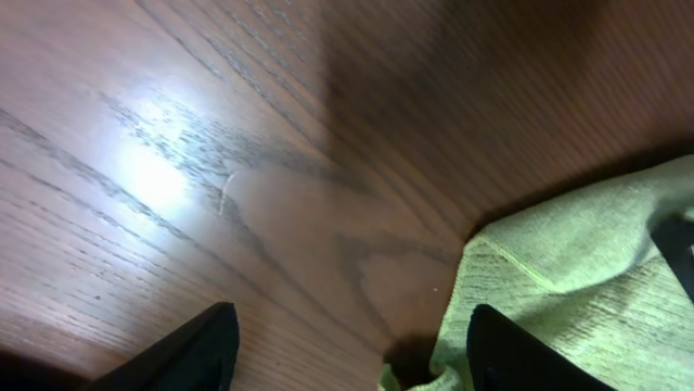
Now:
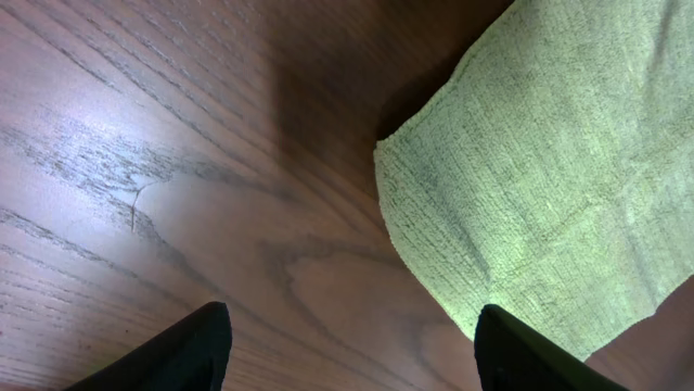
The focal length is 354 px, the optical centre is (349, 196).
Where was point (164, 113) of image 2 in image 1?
[260, 102]
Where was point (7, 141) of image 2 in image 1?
[122, 122]
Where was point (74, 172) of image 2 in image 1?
[174, 153]
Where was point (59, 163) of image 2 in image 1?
[163, 144]
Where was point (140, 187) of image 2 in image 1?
[230, 172]
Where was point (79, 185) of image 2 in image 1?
[177, 166]
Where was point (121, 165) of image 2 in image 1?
[216, 150]
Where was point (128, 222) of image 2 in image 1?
[215, 204]
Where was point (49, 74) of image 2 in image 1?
[164, 61]
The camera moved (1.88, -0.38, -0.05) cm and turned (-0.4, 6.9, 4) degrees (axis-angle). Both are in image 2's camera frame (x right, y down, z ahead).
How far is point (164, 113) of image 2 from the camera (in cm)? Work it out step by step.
Match in image 1: (260, 102)
Lens distortion: small
Without the rotation = (260, 102) rotated by (0.4, -6.9, -4) degrees = (206, 104)
Parallax in x = 206 - 164 = 42 px
Pixels from centre = 206 - 349 = -143 px
Depth = (focal length * move right - pixels from centre * move ahead) / parallax = (354 * 1.88 - (-143) * (-0.05)) / 42 = (665.52 - 7.15) / 42 = 658.37 / 42 = 15.7 cm
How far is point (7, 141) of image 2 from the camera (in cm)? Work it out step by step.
Match in image 1: (122, 122)
Lens distortion: small
Without the rotation = (122, 122) rotated by (0.4, -6.9, -4) degrees = (51, 132)
Parallax in x = 51 - 7 = 44 px
Pixels from centre = 51 - 349 = -298 px
Depth = (focal length * move right - pixels from centre * move ahead) / parallax = (354 * 1.88 - (-298) * (-0.05)) / 44 = (665.52 - 14.9) / 44 = 650.62 / 44 = 14.8 cm
